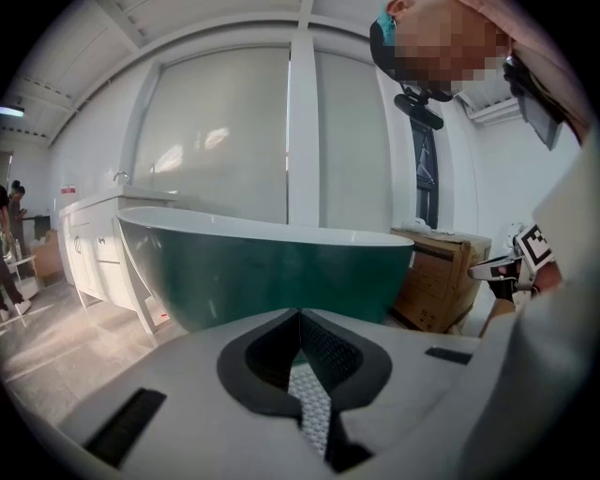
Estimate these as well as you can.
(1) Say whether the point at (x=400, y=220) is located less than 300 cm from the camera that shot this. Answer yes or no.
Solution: yes
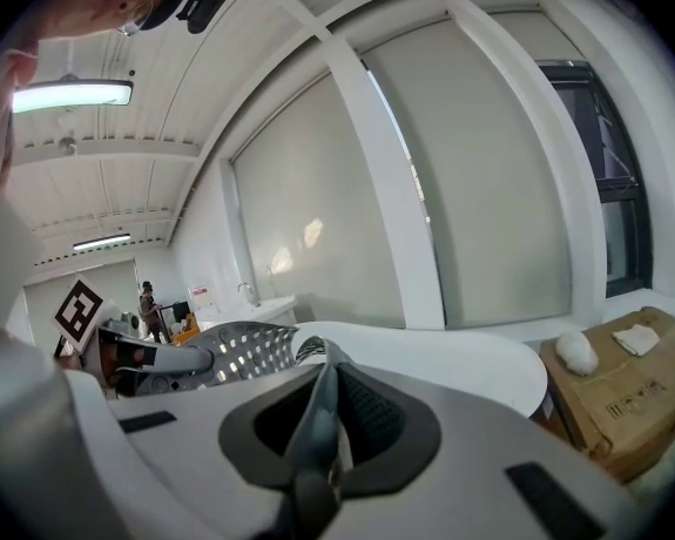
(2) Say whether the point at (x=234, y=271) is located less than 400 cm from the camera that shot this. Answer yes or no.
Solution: yes
